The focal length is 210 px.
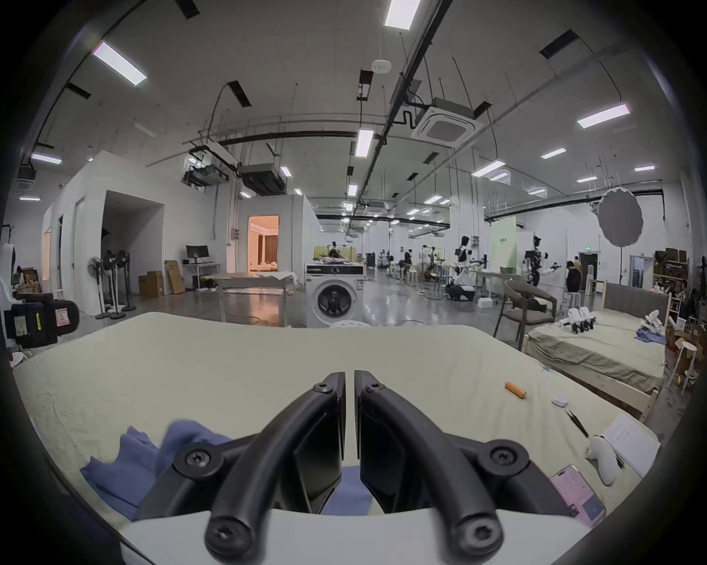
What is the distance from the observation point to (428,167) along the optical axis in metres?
8.159

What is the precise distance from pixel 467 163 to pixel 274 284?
26.030 feet

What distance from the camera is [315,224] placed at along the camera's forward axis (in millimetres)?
8188

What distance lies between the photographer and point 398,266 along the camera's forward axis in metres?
8.154

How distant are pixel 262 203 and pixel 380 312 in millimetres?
5746

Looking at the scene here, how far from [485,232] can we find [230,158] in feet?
27.237

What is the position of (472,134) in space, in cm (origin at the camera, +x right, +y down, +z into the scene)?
(214.4, -270.0, 275.8)

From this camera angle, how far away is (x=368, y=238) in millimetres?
8332

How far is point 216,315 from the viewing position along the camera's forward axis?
2964mm

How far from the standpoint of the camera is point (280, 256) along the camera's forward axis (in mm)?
6854

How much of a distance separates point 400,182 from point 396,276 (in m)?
4.452

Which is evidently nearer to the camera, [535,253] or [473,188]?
[535,253]

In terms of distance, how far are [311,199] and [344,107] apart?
182.98 inches

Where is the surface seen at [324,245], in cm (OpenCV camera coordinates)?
(-114.7, -149.6, 814.4)

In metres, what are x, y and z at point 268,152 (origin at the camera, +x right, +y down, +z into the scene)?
(-3.450, -5.243, 6.925)

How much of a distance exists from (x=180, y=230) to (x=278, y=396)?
21.121 ft

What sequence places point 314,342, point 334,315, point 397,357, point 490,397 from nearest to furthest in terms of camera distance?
point 490,397
point 397,357
point 314,342
point 334,315

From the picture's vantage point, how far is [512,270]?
4.138m

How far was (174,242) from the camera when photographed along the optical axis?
4258 millimetres

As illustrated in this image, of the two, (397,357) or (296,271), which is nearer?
(397,357)

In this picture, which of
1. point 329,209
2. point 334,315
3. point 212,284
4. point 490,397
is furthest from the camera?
point 329,209

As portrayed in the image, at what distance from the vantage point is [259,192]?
20.358ft

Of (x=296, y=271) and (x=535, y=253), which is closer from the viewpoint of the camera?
(x=535, y=253)
